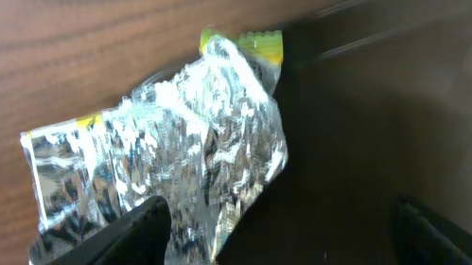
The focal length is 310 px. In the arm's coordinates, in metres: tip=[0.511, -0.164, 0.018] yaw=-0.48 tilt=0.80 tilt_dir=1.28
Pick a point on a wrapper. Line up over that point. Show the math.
Wrapper: at (187, 144)
Where the gripper would land: (287, 210)
Error right in the picture ≈ -0.028 m
Error up in the picture ≈ 0.021 m
Picture right, in the arm's axes = (cos(yaw), sin(yaw)) = (cos(-0.48), sin(-0.48)) = (0.887, -0.462)
Picture up, in the arm's axes = (-sin(yaw), cos(yaw)) = (0.462, 0.887)
Move = error right × picture right + error up × picture up = -0.028 × (0.887, -0.462) + 0.021 × (0.462, 0.887) = (-0.015, 0.032) m
New position = tip + move = (0.511, -0.164) + (-0.015, 0.032) = (0.496, -0.132) m
Length of the move = √((-0.015)² + 0.032²) = 0.035 m
Lined up to begin with (within 0.02 m)? 0.035 ≥ 0.02, so no
